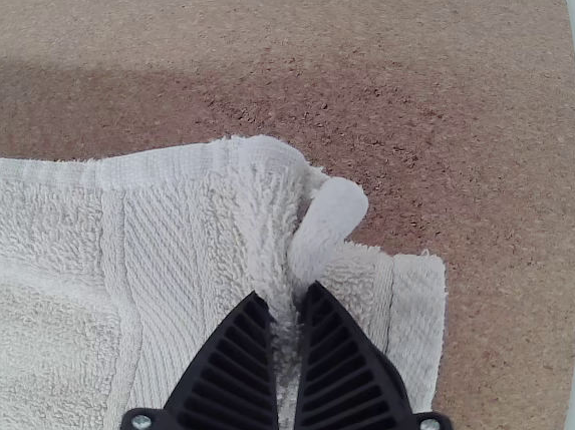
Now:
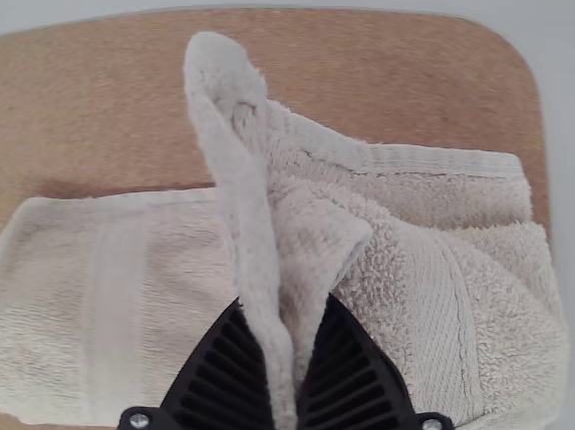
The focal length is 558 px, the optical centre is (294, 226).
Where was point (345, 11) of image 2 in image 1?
out of view
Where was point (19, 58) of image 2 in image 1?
out of view
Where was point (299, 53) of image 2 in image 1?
out of view
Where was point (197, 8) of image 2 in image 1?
out of view
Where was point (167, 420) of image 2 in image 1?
on the gripper
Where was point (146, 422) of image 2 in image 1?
on the gripper
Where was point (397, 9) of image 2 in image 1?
out of view
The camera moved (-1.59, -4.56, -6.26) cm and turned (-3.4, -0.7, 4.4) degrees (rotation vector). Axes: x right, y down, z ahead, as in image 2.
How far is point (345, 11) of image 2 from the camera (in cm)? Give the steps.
Match in image 1: out of view, so can't triangulate
Depth by eye ≈ 25.8 cm
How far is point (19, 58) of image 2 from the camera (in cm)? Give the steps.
Match in image 1: out of view, so can't triangulate
Depth by eye ≈ 27.9 cm
